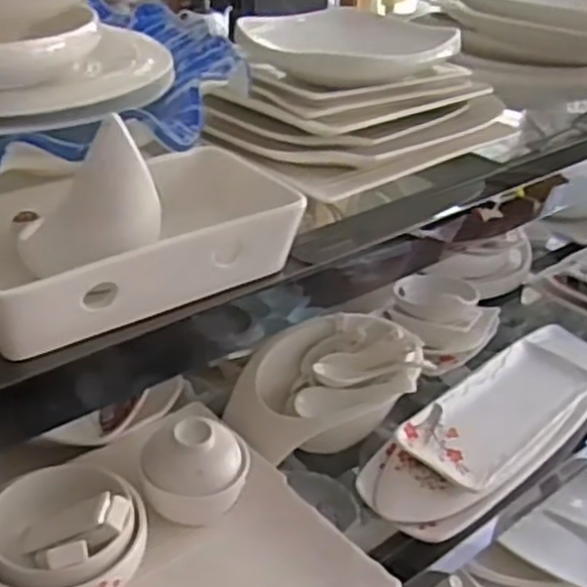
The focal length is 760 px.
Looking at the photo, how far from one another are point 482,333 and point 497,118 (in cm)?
38.3

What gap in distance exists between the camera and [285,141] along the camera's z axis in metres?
0.693

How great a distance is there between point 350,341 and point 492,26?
0.424 meters

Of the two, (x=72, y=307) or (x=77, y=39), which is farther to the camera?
(x=77, y=39)

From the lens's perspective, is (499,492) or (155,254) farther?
(499,492)

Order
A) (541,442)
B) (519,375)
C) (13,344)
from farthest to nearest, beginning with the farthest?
(519,375) → (541,442) → (13,344)

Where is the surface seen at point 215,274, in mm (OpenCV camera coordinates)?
(-56, -13, 538)

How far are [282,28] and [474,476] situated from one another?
51.0 centimetres

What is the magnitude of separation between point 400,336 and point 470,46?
380 mm

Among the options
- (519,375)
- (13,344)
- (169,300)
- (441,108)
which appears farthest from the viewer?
(519,375)

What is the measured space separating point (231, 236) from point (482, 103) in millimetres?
404

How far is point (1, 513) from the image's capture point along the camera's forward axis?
26.08 inches

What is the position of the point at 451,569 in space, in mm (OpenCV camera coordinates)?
(188, 330, 891)

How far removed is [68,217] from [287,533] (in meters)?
0.420

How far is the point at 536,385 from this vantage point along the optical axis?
3.204ft

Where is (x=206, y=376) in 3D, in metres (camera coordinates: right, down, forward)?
(-0.115, 0.110, 0.988)

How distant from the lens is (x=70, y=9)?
603mm

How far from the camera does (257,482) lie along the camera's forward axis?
79.1 cm

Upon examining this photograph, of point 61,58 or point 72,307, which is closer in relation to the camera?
point 72,307

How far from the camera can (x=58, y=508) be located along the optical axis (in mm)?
692

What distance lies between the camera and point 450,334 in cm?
106.5

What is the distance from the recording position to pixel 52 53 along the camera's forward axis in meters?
0.553

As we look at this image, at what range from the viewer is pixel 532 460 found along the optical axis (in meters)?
0.880
